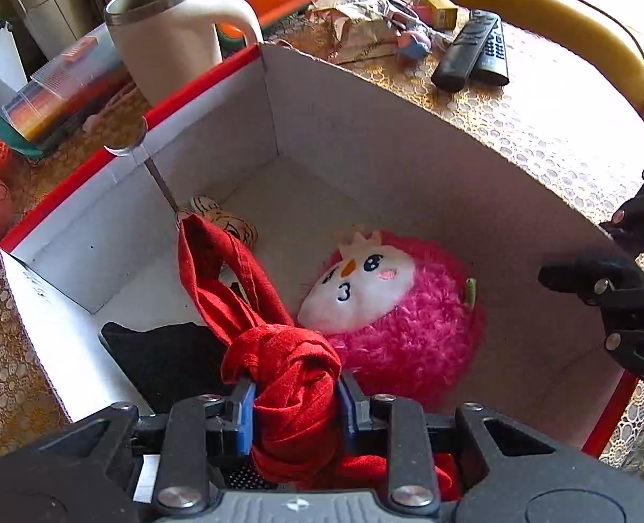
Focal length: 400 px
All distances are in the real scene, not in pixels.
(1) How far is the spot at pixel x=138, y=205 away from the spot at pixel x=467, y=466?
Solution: 24.0 cm
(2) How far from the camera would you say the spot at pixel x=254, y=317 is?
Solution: 15.5 cm
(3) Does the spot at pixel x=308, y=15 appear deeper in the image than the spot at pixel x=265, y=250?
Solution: yes
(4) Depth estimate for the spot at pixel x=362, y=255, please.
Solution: 20.3 cm
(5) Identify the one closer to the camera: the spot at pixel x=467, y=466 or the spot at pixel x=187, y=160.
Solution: the spot at pixel x=467, y=466
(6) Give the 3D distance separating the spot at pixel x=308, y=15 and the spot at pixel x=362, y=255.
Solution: 39.5 cm
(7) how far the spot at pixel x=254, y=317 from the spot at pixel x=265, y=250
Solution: 12.9 cm
